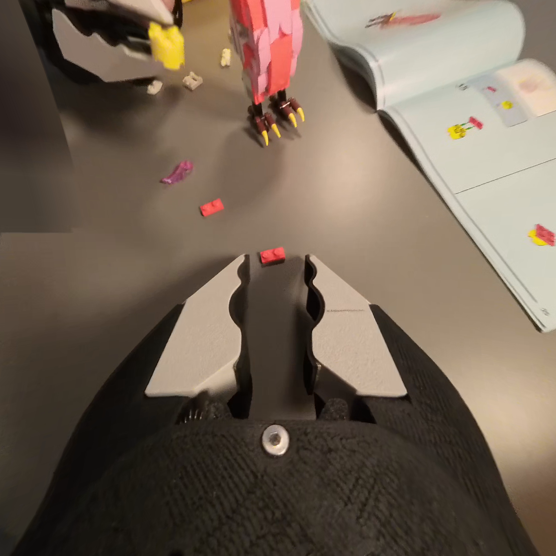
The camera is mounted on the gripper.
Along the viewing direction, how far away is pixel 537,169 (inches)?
Pixel 537,169 sits about 6.4 inches away.
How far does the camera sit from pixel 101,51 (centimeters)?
About 13.5 centimeters.
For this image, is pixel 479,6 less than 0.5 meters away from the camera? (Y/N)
Y
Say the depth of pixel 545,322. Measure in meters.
The camera is 0.130 meters from pixel 545,322.
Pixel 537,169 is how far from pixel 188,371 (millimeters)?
It's about 250 millimeters.
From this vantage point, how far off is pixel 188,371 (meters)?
Around 0.069 meters.
